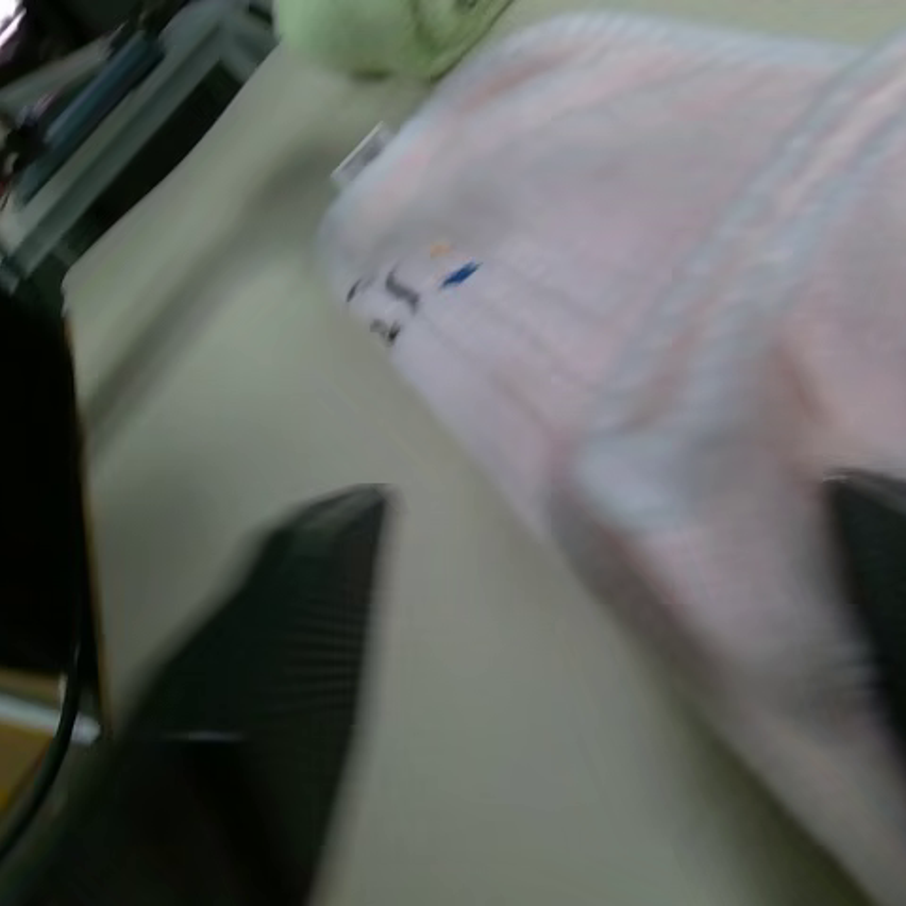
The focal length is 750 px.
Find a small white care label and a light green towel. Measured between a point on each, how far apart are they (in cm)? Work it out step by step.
Small white care label: pixel (352, 165), depth: about 31.8 cm
Light green towel: pixel (352, 36), depth: about 31.7 cm
Difference across the image: about 5.5 cm
Depth difference = 31.8 - 31.7 = 0.1 cm
Total distance = sqrt(difference across the image^2 + depth difference^2) = sqrt(5.5^2 + 0.1^2) = 5.5 cm
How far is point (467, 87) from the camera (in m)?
0.27
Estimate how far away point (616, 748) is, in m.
0.12
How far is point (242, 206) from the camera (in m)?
0.38
